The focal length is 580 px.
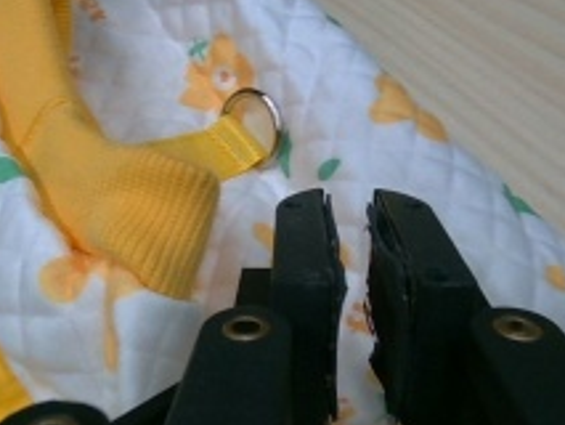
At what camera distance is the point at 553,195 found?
172mm

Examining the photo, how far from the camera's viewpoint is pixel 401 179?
5.32 inches

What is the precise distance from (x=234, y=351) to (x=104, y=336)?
34 mm

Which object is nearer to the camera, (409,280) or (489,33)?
(409,280)

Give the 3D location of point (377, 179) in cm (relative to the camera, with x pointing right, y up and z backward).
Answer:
(2.3, 0.8, -13.7)

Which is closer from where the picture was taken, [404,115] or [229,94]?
[404,115]

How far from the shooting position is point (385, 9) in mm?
217

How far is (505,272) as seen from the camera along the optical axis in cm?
12.8

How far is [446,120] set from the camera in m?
0.189

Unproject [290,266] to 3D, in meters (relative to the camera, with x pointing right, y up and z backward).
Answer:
(0.001, -0.007, -0.077)

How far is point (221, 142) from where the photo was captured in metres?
0.175

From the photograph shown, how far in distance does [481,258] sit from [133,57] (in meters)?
0.128

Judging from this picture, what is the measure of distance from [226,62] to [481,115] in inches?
3.36

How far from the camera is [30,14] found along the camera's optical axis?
12.7cm

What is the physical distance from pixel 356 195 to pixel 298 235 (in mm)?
55

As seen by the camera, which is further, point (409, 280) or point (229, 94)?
point (229, 94)

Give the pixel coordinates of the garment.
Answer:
[136, 150]

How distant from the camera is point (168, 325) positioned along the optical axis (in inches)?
3.60

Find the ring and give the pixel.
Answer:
(253, 120)
